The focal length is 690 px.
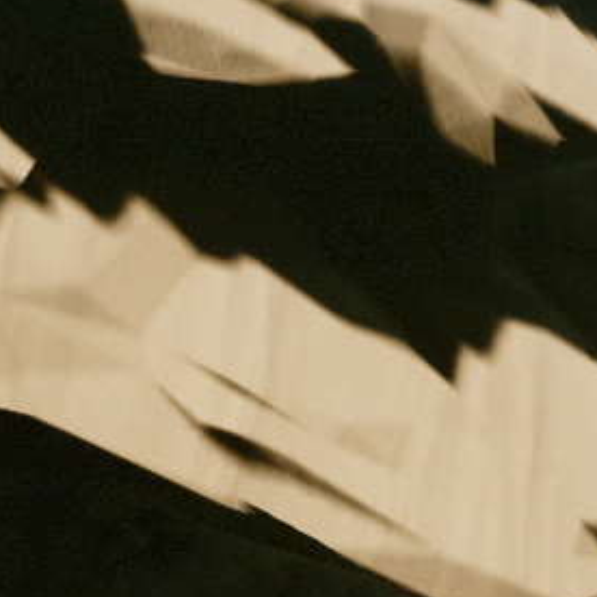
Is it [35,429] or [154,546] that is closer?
[35,429]

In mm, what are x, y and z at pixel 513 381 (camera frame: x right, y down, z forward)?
(2385, 948, 7792)

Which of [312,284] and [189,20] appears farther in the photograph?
[312,284]

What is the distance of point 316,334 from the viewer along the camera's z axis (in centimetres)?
722

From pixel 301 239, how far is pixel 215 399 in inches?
81.1

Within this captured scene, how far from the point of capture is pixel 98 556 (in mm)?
10012

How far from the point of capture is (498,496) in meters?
7.39

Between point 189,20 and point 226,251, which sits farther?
point 226,251

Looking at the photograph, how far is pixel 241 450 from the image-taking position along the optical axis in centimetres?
695

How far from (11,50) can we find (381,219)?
410cm

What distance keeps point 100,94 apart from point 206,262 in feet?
6.31

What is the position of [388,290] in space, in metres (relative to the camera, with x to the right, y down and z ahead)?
(0.99, -0.07, 7.84)

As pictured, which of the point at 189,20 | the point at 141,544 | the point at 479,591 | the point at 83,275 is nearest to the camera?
the point at 189,20

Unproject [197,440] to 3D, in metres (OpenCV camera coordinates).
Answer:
(-1.03, 1.45, 6.94)

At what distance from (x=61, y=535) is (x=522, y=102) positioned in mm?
8306

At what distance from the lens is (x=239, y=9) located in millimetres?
6172

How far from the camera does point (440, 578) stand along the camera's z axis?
714 centimetres

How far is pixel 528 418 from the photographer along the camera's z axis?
7.76 metres

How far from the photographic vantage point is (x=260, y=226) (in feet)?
24.6

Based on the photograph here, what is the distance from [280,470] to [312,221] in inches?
109

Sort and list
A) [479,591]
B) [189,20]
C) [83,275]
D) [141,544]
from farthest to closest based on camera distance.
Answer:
[141,544], [479,591], [83,275], [189,20]

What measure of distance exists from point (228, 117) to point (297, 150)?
877 mm

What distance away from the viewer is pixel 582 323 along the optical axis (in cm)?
874
